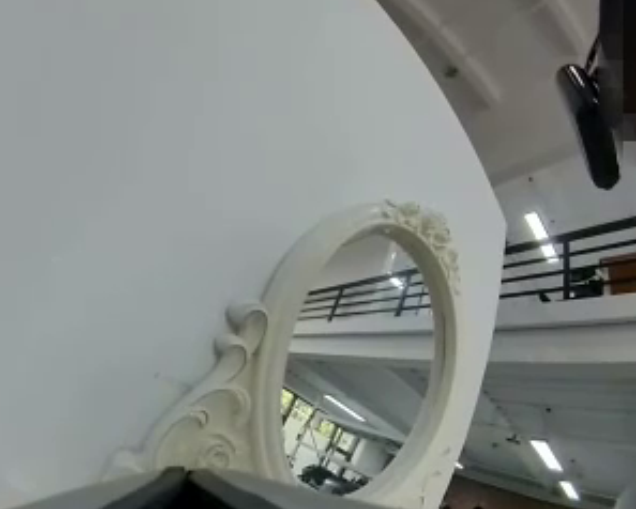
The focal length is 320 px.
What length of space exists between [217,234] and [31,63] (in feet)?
1.47

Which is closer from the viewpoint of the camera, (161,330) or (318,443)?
(161,330)

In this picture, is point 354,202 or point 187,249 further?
point 354,202

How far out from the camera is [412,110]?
104.0cm

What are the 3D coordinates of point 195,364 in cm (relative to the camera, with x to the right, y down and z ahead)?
(-17.6, 16.6, 44.2)

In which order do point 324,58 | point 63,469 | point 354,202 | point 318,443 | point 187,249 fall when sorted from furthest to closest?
point 324,58 > point 354,202 > point 318,443 > point 187,249 > point 63,469

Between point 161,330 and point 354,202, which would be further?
point 354,202

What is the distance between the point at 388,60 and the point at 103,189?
3.259 ft

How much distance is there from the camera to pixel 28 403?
271mm

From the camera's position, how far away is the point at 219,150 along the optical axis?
558 millimetres

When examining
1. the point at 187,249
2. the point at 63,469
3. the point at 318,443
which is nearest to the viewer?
the point at 63,469

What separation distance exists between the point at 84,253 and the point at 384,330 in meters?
0.63

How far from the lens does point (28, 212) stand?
1.089 ft

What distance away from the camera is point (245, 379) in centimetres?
45.0

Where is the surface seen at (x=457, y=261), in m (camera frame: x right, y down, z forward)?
(0.343, 0.011, 0.840)

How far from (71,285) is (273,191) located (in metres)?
0.39

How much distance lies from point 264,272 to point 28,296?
0.38 metres

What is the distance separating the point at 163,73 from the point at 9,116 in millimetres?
284

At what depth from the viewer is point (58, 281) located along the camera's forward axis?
33.9 cm

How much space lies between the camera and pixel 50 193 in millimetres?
357

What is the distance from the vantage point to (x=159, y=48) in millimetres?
540

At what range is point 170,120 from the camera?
511 millimetres

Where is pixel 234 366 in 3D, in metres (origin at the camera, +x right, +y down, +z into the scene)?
(-0.116, 0.165, 0.448)
